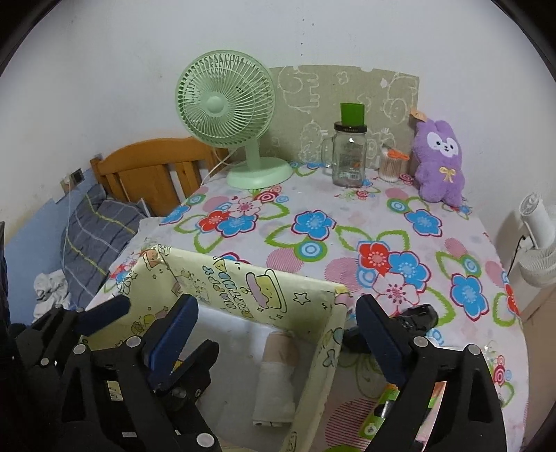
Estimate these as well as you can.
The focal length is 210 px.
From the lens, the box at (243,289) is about 18 centimetres away.
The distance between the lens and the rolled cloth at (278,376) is 16 centimetres.
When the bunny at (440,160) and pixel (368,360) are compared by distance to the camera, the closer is pixel (368,360).
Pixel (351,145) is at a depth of 40 centimetres.
